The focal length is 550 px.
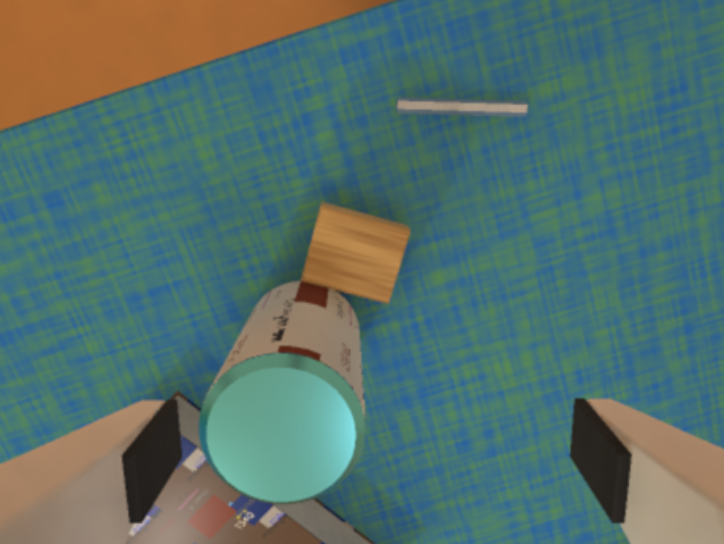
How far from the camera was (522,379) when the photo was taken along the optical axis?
34.6cm

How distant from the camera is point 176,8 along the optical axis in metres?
0.950

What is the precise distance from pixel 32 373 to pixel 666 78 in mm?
406

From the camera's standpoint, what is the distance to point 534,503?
0.367 meters

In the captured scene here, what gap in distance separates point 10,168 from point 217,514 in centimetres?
22.7

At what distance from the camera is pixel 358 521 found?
14.41 inches

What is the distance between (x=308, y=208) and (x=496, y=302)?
0.126 metres

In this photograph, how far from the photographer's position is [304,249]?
323mm

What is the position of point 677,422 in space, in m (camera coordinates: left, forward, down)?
(-0.204, 0.356, 0.097)

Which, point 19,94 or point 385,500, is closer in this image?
point 385,500

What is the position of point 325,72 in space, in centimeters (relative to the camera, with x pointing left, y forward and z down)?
(2.0, 30.1, -10.8)

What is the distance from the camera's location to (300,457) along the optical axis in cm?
21.8

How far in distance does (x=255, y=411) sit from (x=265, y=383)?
0.012 metres

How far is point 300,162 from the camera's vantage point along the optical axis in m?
0.312

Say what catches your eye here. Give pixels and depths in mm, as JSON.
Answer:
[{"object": "block", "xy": [355, 252], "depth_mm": 301}, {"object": "can", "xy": [289, 398], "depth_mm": 212}]

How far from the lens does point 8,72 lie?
0.966 m
